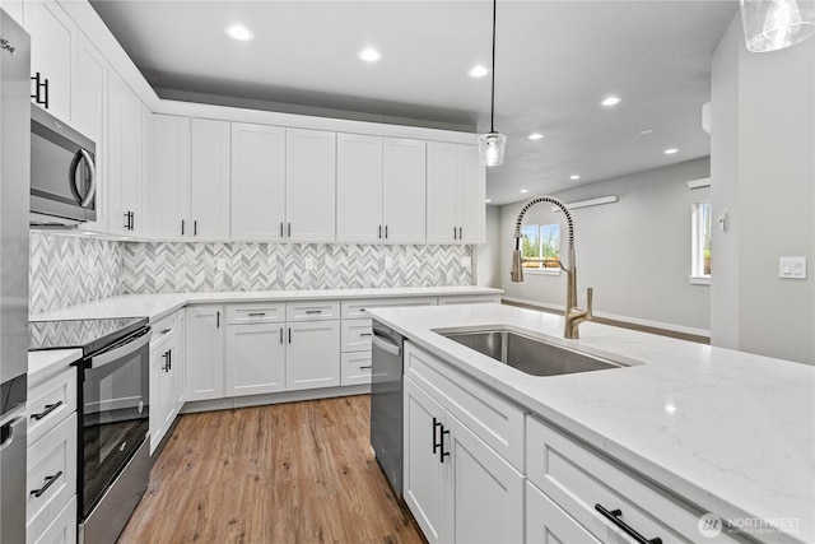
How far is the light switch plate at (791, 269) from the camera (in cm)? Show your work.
Endpoints: (778, 268), (806, 268)
Actual span ≈ 16.2 cm
Span in the image = 806 - 778 = 28 px
Focal length ≈ 420 px
Depth = focal length × actual span / span in the image = 420 × 16.2 / 28 = 243.0 cm
